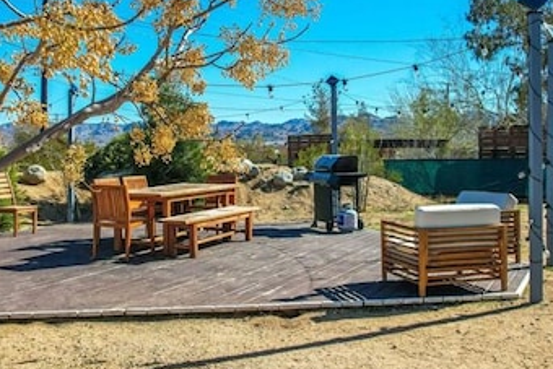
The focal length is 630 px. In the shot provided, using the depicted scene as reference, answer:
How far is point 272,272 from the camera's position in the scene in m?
6.47

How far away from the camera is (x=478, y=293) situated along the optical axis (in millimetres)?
5597

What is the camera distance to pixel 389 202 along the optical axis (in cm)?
1469

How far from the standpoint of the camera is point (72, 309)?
16.3 feet

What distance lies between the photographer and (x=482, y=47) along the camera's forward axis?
1049 inches

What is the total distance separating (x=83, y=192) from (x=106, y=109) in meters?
10.8

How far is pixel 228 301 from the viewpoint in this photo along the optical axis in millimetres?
5224

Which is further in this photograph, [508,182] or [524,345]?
[508,182]

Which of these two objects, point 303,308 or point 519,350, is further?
point 303,308

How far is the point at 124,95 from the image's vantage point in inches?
124

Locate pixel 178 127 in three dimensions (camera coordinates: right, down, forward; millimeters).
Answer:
(-549, -318, 3492)

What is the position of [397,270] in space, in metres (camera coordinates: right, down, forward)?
(1.14, 0.81, 6.17)

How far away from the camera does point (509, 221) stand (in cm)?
677

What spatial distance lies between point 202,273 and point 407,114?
2291 centimetres

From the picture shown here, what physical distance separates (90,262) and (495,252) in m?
4.17

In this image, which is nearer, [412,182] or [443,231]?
[443,231]

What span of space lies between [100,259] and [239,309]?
2.80 metres

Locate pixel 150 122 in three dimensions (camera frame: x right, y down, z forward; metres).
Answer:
(-0.83, -0.41, 4.09)

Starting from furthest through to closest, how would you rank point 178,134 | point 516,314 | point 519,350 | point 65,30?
point 516,314
point 519,350
point 178,134
point 65,30

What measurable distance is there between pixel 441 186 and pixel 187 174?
839cm

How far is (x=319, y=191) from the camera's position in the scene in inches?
387

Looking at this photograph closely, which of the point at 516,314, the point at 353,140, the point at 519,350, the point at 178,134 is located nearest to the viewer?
the point at 178,134

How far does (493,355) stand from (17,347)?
3046 millimetres
